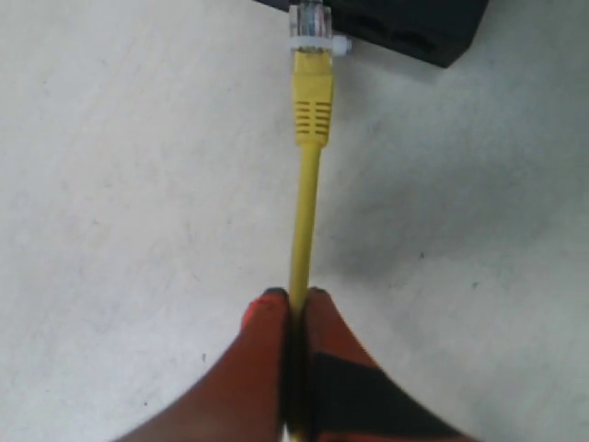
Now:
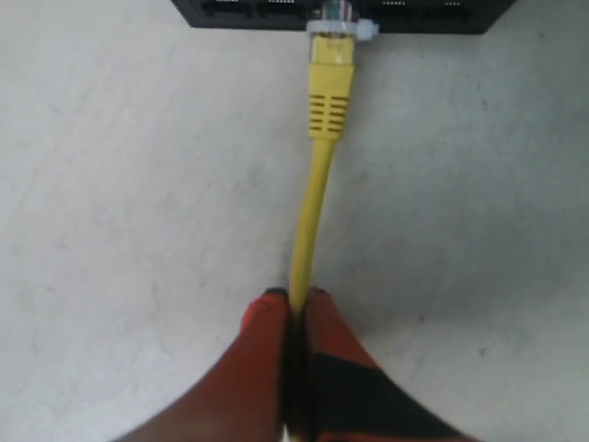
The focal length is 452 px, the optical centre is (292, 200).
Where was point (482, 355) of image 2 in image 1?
[474, 290]
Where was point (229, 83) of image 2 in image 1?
[256, 40]
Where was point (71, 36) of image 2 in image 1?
out of view
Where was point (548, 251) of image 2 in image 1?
[538, 199]
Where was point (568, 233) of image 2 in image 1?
[558, 183]
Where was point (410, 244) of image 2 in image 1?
[415, 190]
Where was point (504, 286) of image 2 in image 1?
[497, 229]
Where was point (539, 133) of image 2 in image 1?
[537, 92]
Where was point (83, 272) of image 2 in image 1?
[124, 206]
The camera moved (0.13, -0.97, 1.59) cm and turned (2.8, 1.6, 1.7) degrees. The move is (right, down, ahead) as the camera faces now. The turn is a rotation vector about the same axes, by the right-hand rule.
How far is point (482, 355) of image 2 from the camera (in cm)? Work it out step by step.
In image 1: (474, 290)
Lens distortion: small
With the camera's turn undone = (474, 290) rotated by (-2.8, -1.6, -1.7) degrees = (464, 307)
Disparity in y = 307 − 355 = -48 px
Pixels from centre = 307 − 200 = 107 px
Depth = (focal length × move down − pixels from centre × move ahead) / disparity = (452 × (-0.97) − 107 × 1.59) / (-48) = (-438.44 − 170.13) / (-48) = -608.57 / (-48) = 12.7 cm
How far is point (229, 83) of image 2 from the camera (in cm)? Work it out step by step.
In image 1: (256, 40)
Lens distortion: small
With the camera's turn undone = (256, 40) rotated by (-2.8, -1.6, -1.7) degrees = (240, 65)
Disparity in y = 65 − 83 = -18 px
Pixels from centre = 65 − 200 = -135 px
Depth = (focal length × move down − pixels from centre × move ahead) / disparity = (452 × (-0.97) − (-135) × 1.59) / (-18) = (-438.44 − (-214.65)) / (-18) = -223.79 / (-18) = 12.4 cm
